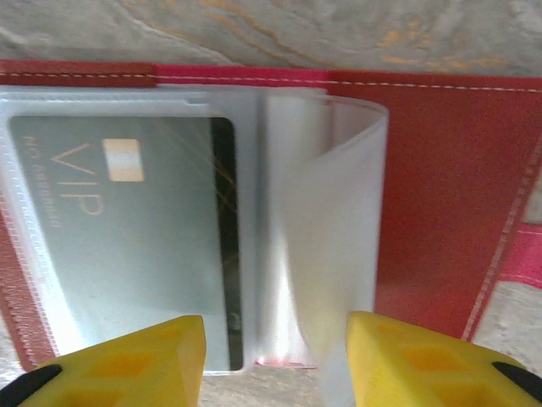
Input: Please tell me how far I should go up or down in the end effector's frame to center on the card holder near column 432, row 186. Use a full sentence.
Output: The TCP, moving up or down in the gripper's frame to center on the card holder near column 432, row 186, needs to go 36 millimetres up.
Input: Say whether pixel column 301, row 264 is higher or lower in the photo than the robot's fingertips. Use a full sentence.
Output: Pixel column 301, row 264 is higher in the photo.
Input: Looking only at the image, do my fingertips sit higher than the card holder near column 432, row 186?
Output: Nope.
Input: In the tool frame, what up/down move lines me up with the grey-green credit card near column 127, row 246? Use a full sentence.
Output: The gripper's vertical error to the grey-green credit card near column 127, row 246, expressed in its own frame, is 21 millimetres up.
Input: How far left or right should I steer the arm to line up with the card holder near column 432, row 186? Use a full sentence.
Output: With respect to the gripper tips, the lateral displacement of the card holder near column 432, row 186 is 45 millimetres to the right.
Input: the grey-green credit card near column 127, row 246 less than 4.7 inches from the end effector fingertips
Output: yep
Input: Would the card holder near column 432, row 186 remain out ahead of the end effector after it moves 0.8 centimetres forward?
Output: yep
